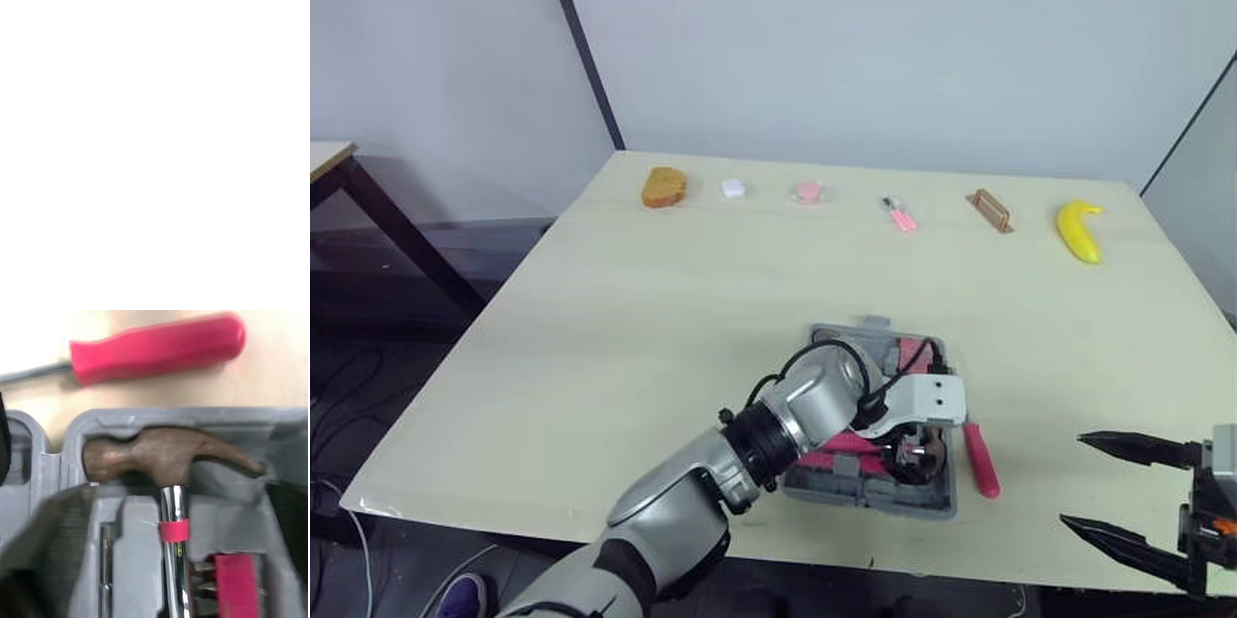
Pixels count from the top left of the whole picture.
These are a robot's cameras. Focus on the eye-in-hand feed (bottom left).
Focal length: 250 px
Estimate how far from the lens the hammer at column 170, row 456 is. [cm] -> 11.2
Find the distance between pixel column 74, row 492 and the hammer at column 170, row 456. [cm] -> 4.5
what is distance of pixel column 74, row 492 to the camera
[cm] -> 8.6
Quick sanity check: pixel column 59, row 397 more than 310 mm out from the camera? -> no
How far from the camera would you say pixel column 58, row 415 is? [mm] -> 134
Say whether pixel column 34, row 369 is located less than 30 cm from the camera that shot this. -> yes
